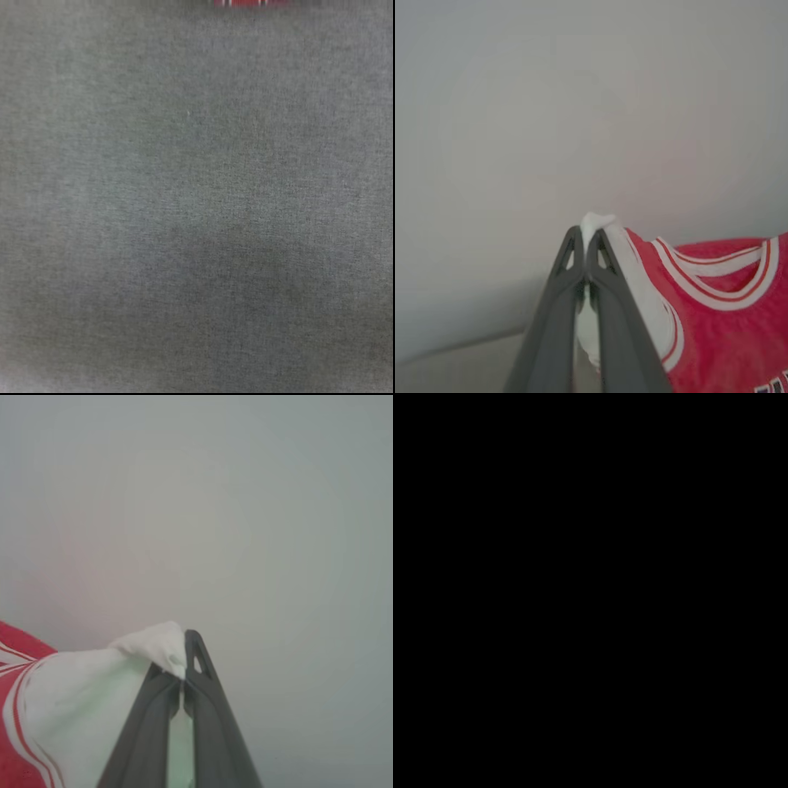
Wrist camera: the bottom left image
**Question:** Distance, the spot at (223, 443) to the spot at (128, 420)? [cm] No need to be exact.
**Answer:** 9 cm.

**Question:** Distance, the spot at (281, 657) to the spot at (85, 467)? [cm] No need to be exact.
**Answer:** 28 cm.

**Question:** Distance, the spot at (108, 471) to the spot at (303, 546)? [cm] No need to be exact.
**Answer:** 20 cm.

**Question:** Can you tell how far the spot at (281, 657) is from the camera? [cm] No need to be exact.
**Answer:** 29 cm.

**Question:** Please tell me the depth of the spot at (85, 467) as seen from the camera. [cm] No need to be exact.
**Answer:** 26 cm.

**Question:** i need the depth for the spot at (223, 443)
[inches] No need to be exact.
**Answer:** 9 in.

